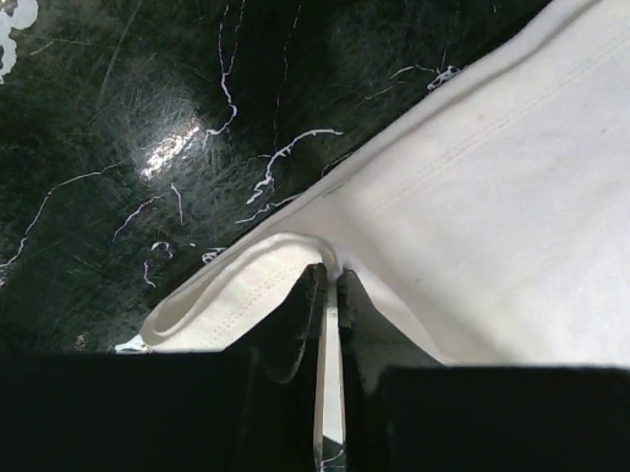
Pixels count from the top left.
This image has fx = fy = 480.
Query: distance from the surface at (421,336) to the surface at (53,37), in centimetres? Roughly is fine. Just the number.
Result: 18
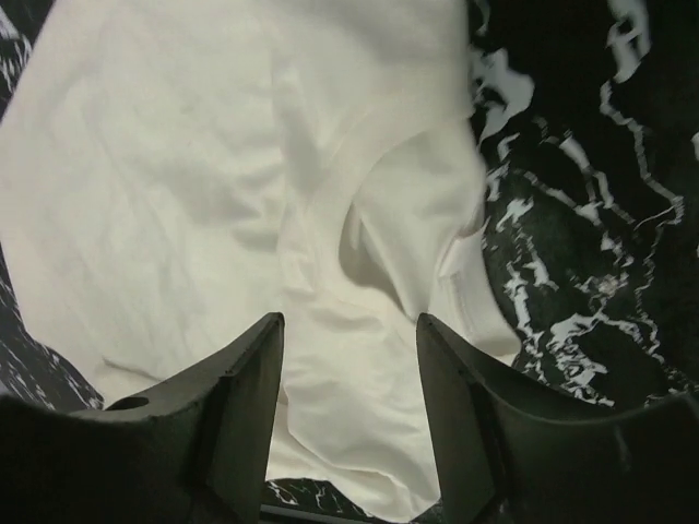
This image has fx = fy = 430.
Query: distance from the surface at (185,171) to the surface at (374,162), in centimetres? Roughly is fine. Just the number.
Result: 15
